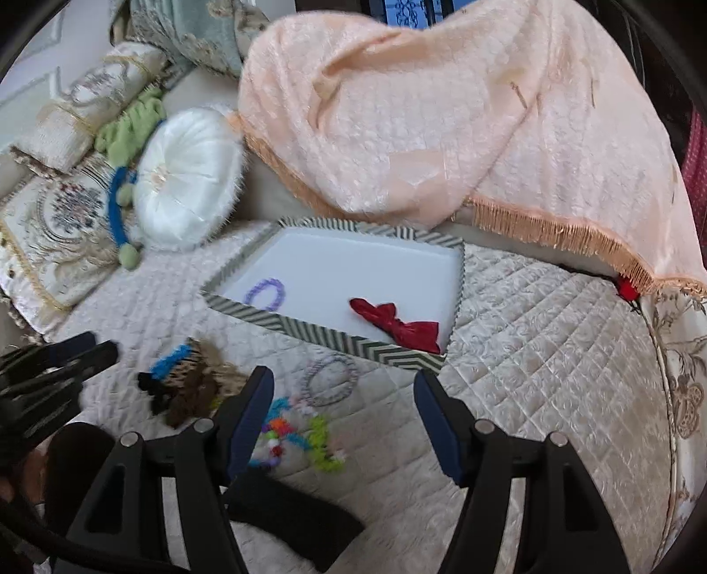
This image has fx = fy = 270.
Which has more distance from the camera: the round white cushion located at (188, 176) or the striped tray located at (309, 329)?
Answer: the round white cushion
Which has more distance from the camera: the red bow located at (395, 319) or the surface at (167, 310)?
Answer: the surface at (167, 310)
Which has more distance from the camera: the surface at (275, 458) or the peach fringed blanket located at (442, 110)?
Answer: the peach fringed blanket located at (442, 110)
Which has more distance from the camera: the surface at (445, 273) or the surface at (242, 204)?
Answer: the surface at (242, 204)
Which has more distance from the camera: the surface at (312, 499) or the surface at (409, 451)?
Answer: the surface at (409, 451)
